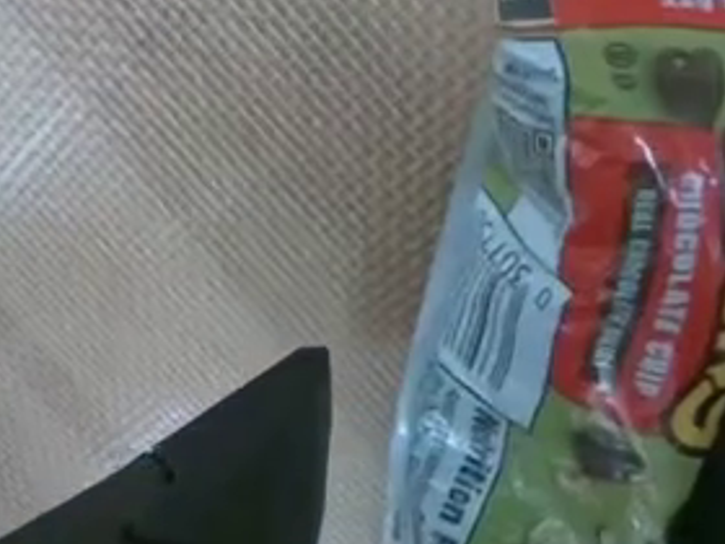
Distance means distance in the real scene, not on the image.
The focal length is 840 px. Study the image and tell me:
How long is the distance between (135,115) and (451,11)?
0.150ft

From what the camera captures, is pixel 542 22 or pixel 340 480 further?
pixel 340 480

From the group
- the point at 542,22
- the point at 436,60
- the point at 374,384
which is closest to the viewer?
the point at 542,22

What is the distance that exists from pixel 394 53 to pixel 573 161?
0.033 metres

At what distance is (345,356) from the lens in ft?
0.401

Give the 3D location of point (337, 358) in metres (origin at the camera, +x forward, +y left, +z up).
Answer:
(0.123, 0.003, -0.012)

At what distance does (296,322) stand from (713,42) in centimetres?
7.0

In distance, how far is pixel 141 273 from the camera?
0.126 meters

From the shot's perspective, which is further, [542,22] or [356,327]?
[356,327]

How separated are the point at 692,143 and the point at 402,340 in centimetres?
5.5

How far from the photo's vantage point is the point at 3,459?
150mm

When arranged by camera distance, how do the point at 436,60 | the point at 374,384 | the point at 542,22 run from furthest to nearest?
the point at 374,384 → the point at 436,60 → the point at 542,22

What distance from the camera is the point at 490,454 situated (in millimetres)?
90

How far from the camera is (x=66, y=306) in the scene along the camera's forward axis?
132 mm

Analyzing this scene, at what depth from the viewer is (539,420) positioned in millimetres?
87

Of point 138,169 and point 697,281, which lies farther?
point 138,169

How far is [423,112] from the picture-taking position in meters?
0.104

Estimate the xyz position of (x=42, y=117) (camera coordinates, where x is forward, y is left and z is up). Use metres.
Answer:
(0.119, 0.045, 0.022)

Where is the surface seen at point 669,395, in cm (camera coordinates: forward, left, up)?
(8.3, -3.1, -1.2)

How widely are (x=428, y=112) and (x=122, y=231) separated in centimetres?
4.9

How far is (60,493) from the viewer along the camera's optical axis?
0.150 metres

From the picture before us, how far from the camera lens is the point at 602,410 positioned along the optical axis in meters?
0.085
